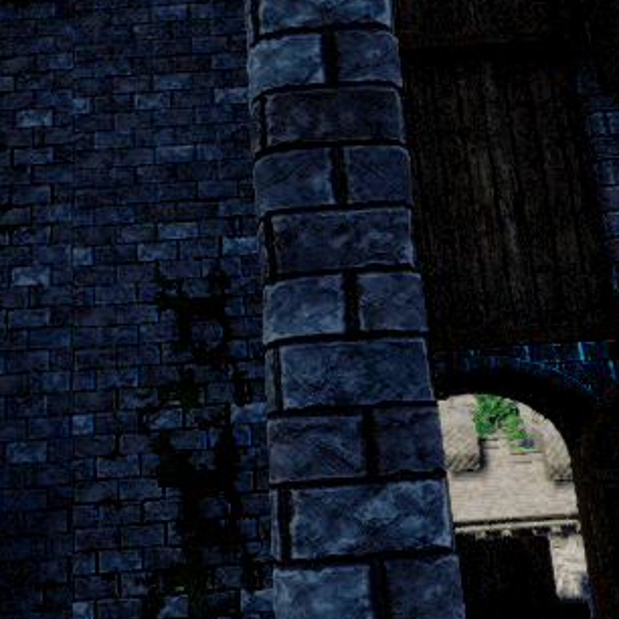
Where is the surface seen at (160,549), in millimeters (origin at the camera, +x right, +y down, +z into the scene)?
(-1213, 1957, 5084)

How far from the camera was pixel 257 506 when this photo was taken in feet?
17.1

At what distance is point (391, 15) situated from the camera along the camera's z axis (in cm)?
216

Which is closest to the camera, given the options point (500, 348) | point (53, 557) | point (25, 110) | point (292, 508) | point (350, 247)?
point (292, 508)

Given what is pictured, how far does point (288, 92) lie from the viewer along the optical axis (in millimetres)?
2032

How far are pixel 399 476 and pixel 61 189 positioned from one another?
5167 millimetres

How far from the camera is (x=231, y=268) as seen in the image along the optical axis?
18.9ft

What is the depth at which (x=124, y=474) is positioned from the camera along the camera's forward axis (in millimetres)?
5243

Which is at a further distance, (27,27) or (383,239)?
(27,27)

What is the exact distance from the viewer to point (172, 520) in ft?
16.9

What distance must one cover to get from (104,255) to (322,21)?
13.6 feet

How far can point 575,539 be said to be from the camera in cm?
2544

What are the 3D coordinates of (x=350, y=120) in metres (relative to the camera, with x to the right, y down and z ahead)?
(0.12, -0.56, 2.01)

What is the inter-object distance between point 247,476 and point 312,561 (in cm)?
374

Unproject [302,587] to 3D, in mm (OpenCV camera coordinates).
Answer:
(-20, 723, 1624)

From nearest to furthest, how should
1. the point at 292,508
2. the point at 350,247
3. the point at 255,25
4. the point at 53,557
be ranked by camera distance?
the point at 292,508, the point at 350,247, the point at 255,25, the point at 53,557

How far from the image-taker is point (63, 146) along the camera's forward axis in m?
6.07

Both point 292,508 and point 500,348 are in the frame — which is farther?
point 500,348

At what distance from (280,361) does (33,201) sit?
4.90 m

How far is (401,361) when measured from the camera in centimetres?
180

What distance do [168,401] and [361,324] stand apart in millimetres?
3905

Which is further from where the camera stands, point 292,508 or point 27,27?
point 27,27

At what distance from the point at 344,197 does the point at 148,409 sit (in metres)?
3.94
